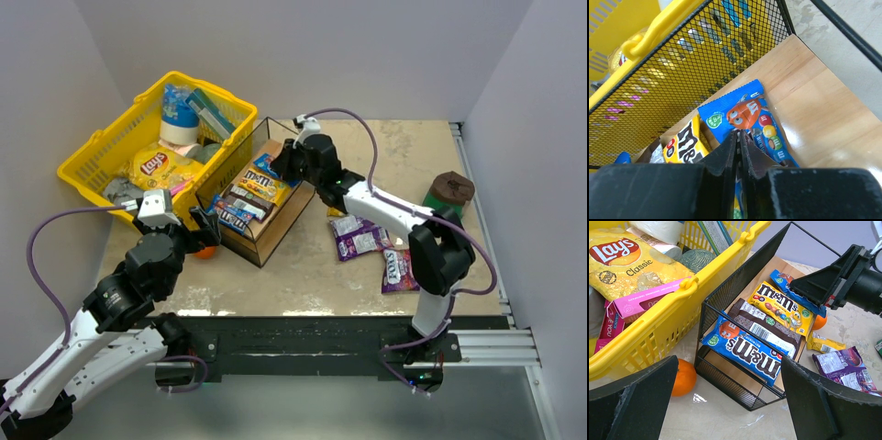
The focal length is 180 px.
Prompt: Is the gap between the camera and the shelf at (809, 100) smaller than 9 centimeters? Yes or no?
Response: No.

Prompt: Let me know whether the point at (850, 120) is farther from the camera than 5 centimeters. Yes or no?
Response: Yes.

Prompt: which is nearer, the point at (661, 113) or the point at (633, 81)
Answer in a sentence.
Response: That's the point at (633, 81).

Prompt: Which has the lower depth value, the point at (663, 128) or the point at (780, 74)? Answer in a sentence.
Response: The point at (780, 74) is closest.

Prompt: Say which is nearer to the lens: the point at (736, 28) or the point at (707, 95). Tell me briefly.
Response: The point at (736, 28), by the look of it.

